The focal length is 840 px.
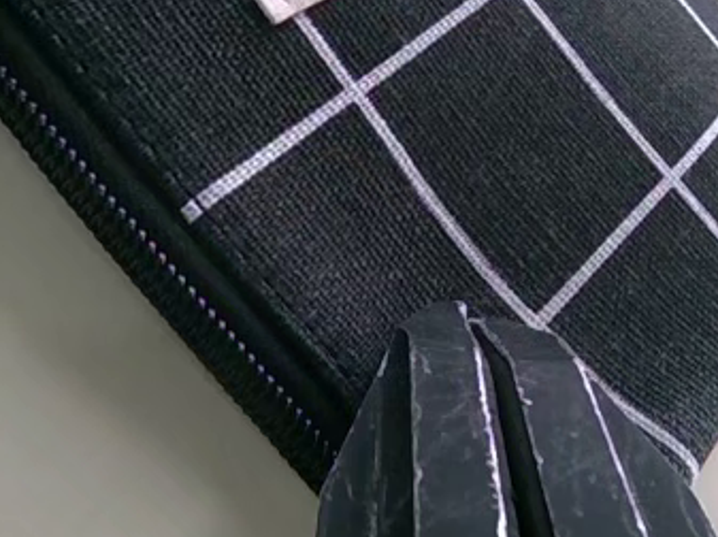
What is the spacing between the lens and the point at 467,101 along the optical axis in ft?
0.369

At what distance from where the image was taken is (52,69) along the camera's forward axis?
8.9cm

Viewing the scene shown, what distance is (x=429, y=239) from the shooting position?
0.103 m

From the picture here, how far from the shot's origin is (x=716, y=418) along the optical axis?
11.6 cm

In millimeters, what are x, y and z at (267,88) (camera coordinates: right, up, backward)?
(-11, 21, -99)

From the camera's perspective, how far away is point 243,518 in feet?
0.315

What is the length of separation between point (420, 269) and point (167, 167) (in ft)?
0.104

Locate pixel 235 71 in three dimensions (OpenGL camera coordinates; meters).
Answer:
(-0.014, 0.023, -0.097)

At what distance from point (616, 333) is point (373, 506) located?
2.33 inches

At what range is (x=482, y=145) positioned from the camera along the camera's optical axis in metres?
0.111

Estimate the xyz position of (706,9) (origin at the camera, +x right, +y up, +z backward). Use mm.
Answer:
(62, 46, -145)

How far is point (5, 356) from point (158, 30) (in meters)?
0.039

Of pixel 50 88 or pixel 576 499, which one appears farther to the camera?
pixel 50 88

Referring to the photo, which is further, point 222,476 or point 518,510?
point 222,476

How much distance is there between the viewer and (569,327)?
109 millimetres

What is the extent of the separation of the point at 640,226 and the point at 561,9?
36 mm

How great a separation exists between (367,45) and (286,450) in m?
0.052

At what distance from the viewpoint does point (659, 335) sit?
0.115 meters

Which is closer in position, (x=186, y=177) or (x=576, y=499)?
(x=576, y=499)

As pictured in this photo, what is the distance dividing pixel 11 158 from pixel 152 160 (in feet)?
0.052

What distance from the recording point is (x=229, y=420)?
0.304ft
